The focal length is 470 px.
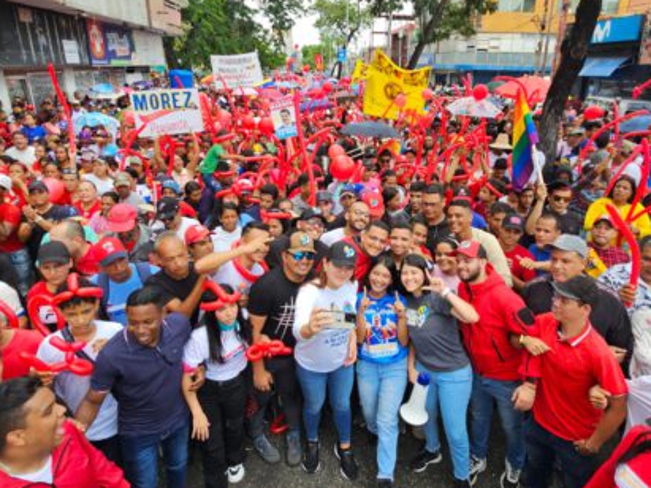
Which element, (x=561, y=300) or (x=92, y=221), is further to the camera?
(x=92, y=221)

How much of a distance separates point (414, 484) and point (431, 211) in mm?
2344

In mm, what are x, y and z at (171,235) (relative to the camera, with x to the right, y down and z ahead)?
(-1062, -58, 3356)

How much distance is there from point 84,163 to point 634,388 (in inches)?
291

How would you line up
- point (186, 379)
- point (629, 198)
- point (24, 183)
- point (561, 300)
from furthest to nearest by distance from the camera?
point (24, 183) → point (629, 198) → point (186, 379) → point (561, 300)

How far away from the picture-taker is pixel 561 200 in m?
4.56

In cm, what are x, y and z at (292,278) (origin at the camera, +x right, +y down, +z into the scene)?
(-22, 24, 331)

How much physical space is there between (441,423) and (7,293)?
11.4ft

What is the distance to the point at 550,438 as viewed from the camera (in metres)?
2.78

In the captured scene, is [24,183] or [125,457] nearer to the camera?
[125,457]

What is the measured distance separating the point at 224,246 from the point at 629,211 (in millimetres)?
3870

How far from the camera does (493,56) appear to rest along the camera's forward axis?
37912 mm

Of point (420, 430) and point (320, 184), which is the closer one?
point (420, 430)

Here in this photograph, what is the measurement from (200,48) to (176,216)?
3043cm

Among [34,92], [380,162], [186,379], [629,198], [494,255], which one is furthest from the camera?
[34,92]

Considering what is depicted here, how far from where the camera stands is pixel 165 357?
2.77 metres

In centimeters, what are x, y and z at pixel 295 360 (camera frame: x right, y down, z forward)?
(-21, 88, 352)

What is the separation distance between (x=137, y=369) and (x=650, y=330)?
307 centimetres

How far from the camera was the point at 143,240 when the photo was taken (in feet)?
15.1

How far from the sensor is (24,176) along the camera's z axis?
20.3 feet

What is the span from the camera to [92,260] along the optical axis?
387cm

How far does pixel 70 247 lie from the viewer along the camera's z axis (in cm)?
387

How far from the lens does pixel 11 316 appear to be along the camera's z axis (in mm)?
3000
